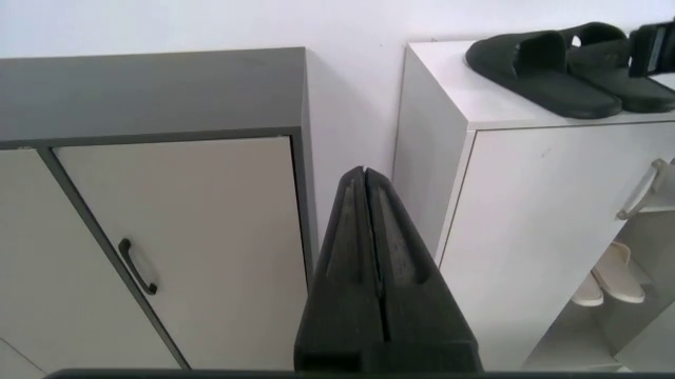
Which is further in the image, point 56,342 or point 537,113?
point 56,342

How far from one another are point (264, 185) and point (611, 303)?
2.847ft

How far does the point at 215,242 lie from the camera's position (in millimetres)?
453

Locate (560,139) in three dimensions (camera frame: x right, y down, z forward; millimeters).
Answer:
(265, -66, 401)

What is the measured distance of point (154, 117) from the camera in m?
0.385

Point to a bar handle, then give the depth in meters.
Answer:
[644, 190], 0.462 meters

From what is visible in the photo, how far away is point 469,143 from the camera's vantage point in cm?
39.6

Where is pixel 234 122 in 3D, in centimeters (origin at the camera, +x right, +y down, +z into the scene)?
(-11.1, -8.0, 37.4)

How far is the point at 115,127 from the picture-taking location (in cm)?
36.6

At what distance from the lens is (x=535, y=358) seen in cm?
78.5

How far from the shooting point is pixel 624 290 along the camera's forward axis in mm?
652

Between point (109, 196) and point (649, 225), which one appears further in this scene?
point (649, 225)

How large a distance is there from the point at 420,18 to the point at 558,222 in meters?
0.383

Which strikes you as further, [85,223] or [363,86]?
[363,86]

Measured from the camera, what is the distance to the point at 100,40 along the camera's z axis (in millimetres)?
550

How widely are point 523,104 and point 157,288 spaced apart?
556 mm

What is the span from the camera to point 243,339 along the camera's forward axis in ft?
2.012

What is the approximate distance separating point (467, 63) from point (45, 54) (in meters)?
0.676
